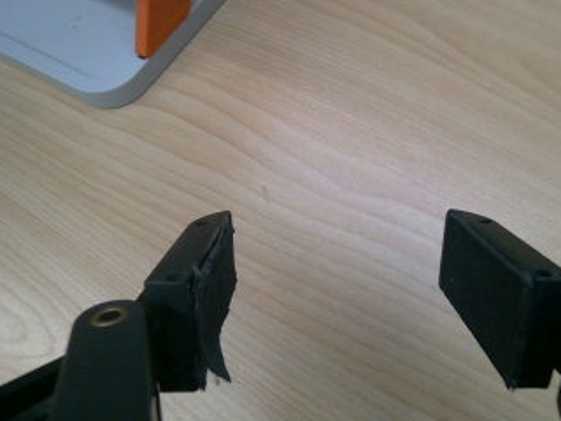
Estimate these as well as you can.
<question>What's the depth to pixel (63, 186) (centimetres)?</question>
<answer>Approximately 18.7 centimetres.</answer>
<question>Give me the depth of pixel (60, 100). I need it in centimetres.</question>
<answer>Approximately 20.7 centimetres.</answer>
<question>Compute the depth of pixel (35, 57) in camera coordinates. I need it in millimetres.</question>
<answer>Approximately 208 millimetres.</answer>
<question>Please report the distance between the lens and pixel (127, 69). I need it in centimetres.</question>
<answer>Approximately 19.8 centimetres.</answer>
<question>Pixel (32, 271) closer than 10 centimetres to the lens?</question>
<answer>No.</answer>
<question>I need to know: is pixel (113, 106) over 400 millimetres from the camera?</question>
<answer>No.</answer>
